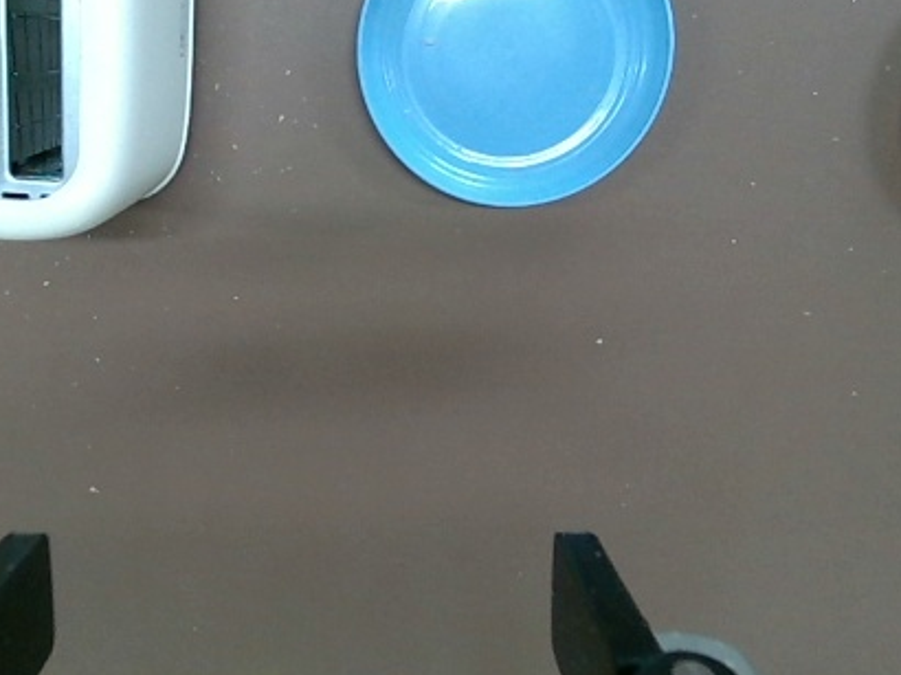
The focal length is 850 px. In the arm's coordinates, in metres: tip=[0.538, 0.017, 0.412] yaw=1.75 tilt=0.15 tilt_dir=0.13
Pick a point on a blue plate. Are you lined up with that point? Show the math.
Blue plate: at (517, 45)
Spot straight below the gripper: (347, 174)
Error right in the picture ≈ 0.110 m
Error up in the picture ≈ 0.083 m
Picture right, in the arm's axes = (cos(yaw), sin(yaw)) = (cos(1.75), sin(1.75)) = (-0.178, 0.984)
Picture up, in the arm's axes = (-sin(yaw), cos(yaw)) = (-0.984, -0.178)
Move = error right × picture right + error up × picture up = 0.110 × (-0.178, 0.984) + 0.083 × (-0.984, -0.178) = (-0.101, 0.093) m
Target = tip + move = (0.538, 0.017) + (-0.101, 0.093) = (0.437, 0.110) m
Length of the move = √((-0.101)² + 0.093²) = 0.137 m
Lined up (within 0.02 m)? 0.137 ≥ 0.02, so no
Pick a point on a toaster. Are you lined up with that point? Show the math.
Toaster: at (132, 1)
Spot straight below the gripper: (347, 174)
Error right in the picture ≈ -0.097 m
Error up in the picture ≈ 0.111 m
Picture right, in the arm's axes = (cos(yaw), sin(yaw)) = (cos(1.75), sin(1.75)) = (-0.178, 0.984)
Picture up, in the arm's axes = (-sin(yaw), cos(yaw)) = (-0.984, -0.178)
Move = error right × picture right + error up × picture up = -0.097 × (-0.178, 0.984) + 0.111 × (-0.984, -0.178) = (-0.092, -0.115) m
Target = tip + move = (0.538, 0.017) + (-0.092, -0.115) = (0.446, -0.098) m
Length of the move = √((-0.092)² + (-0.115)²) = 0.147 m
Lined up (within 0.02 m)? 0.147 ≥ 0.02, so no
